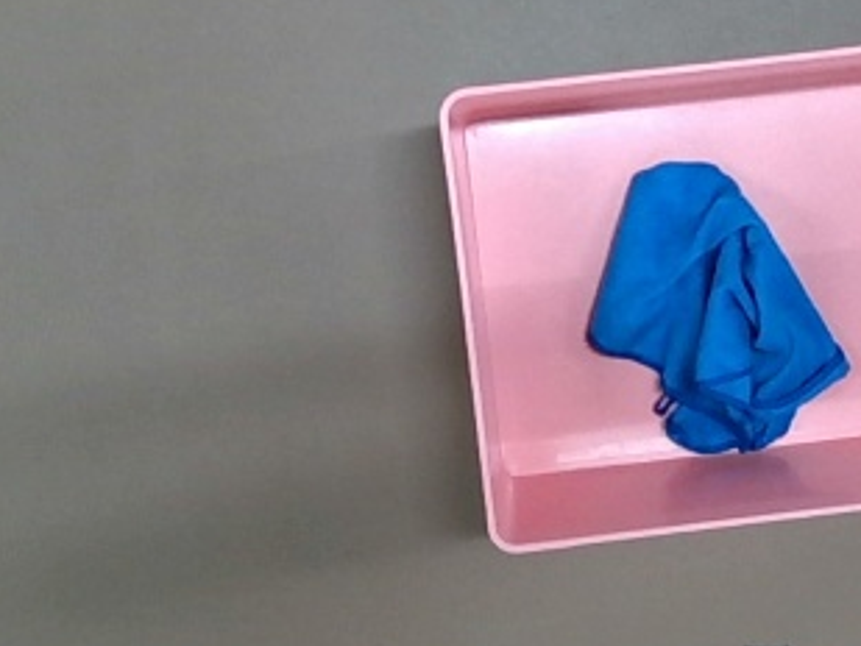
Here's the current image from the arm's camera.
**What would the blue rag @ (711, 307) measure tip to tip, in centimetres? Return JSON.**
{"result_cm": 15.1}

**The blue rag @ (711, 307): how wide, in centimetres? Return JSON.**
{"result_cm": 10.2}

**Could you work out the distance between the pink bin @ (767, 505) and the blue rag @ (711, 307), in centimetres? Return JSON.**
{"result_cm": 11.1}

